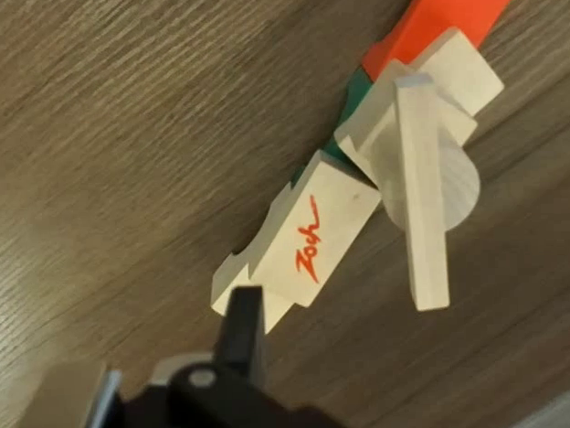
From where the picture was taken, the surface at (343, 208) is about 27.0 centimetres away.
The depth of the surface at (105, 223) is 31.2 centimetres.
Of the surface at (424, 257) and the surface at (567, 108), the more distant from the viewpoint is the surface at (567, 108).
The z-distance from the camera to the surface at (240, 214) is 31.4 centimetres.
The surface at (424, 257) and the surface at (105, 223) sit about 16.4 centimetres from each other.
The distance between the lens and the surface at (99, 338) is 33.8 centimetres.
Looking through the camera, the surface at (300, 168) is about 30.5 centimetres away.
